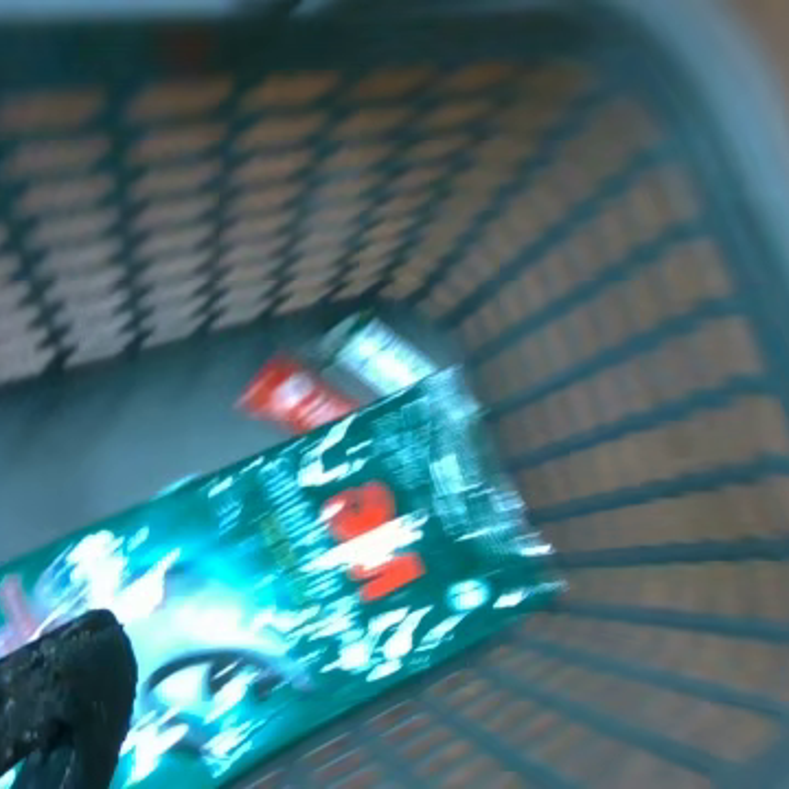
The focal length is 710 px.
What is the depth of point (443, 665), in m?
0.370
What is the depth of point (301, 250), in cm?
34.7
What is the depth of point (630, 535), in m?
0.375
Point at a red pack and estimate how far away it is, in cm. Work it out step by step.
Pixel: (288, 397)
Edge pixels: (283, 426), (317, 375)
Apparent span = sqrt((317 - 283)^2 + (426 - 375)^2) = 61 px
Physical span: about 3.5 cm
Depth = focal length * physical span / apparent span = 710 * 3.5 / 61 = 40.7 cm
